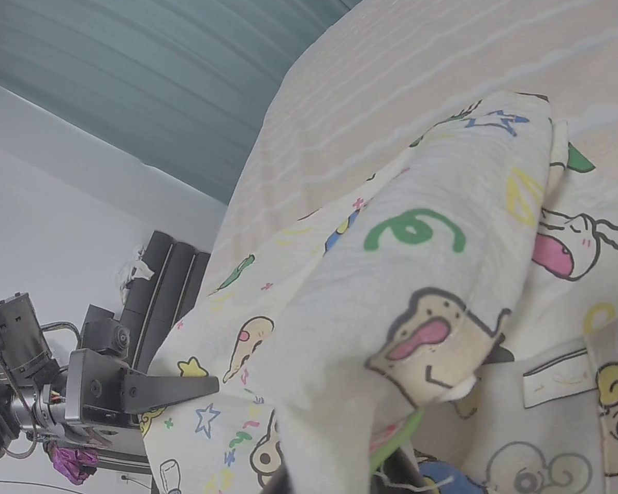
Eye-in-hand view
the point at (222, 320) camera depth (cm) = 17
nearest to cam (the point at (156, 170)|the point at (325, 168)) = point at (325, 168)
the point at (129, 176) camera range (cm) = 177
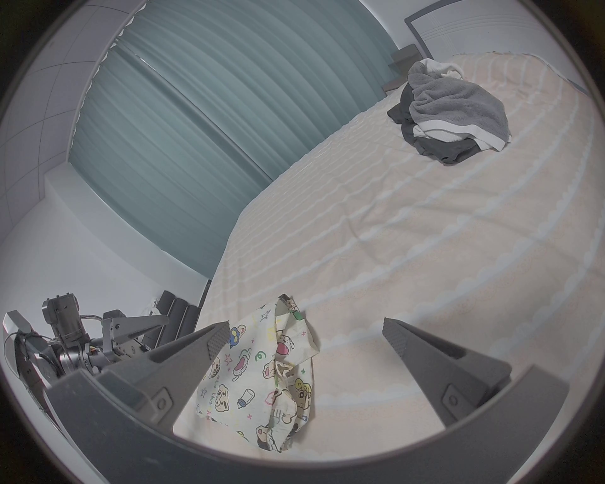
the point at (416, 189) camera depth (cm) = 26
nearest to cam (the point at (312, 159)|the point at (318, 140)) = point at (312, 159)
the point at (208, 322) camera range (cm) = 51
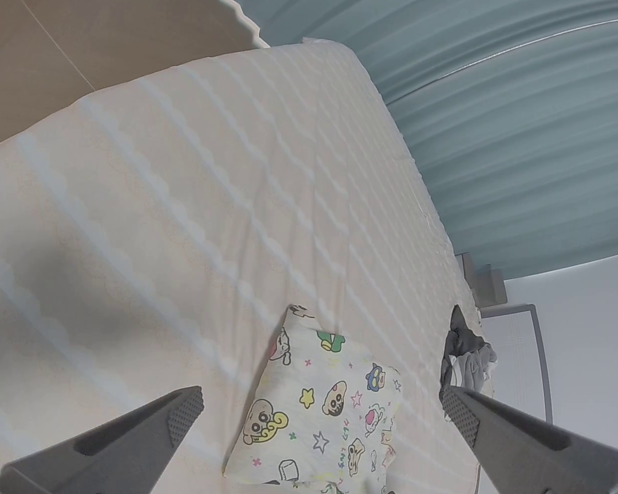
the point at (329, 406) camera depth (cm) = 27
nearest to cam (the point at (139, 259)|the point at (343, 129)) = point at (139, 259)
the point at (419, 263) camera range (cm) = 79
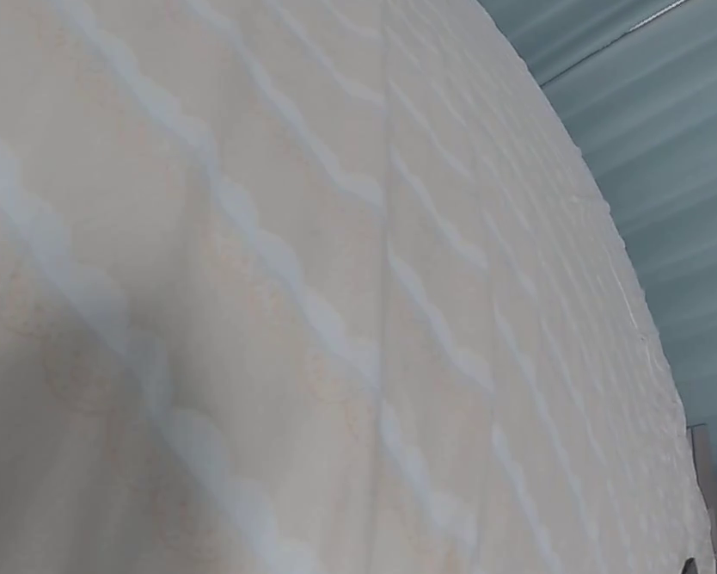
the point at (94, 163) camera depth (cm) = 13
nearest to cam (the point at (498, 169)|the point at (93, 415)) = point at (93, 415)
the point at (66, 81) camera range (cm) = 14
